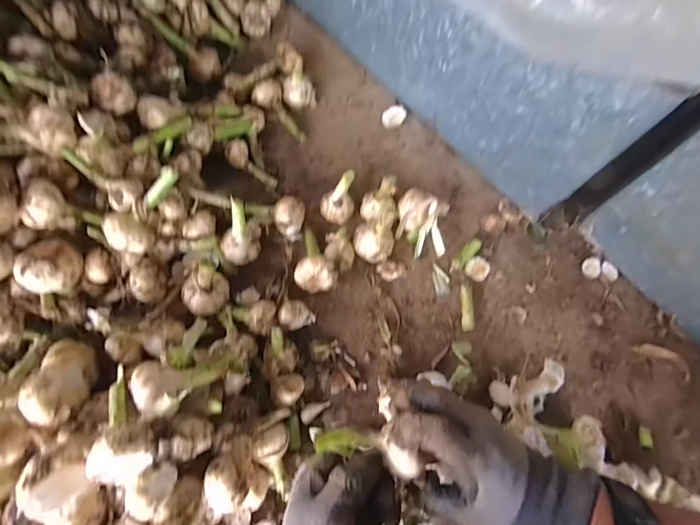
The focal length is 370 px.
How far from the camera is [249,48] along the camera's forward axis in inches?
28.13

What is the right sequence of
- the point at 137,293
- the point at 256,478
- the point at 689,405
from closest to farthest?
1. the point at 256,478
2. the point at 137,293
3. the point at 689,405

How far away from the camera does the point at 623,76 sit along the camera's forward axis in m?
0.389

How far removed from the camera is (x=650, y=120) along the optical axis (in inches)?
16.06

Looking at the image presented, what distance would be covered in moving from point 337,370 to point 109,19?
0.611 metres

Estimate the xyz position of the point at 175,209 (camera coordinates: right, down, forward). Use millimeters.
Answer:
(-228, -69, 480)

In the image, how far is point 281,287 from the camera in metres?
0.542

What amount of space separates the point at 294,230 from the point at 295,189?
9.4 centimetres

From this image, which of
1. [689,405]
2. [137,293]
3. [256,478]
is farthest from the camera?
[689,405]

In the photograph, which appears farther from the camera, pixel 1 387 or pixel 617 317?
pixel 617 317

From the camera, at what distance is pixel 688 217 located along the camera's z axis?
0.489 m

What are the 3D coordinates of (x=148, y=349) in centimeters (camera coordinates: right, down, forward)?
(-25.5, 10.9, 46.4)

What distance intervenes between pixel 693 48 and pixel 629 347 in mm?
426

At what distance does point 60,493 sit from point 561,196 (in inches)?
27.30

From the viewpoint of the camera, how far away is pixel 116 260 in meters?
0.476

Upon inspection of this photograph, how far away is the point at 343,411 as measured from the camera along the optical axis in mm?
498

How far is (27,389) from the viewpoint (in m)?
0.364

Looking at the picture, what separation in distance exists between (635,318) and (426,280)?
356 millimetres

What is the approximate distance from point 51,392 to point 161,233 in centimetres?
21.0

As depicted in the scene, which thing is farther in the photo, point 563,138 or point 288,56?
point 288,56

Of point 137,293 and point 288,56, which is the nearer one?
point 137,293

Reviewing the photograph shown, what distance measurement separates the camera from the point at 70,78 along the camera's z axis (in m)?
0.486

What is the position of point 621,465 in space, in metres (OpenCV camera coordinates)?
(0.364, 0.272, 0.492)
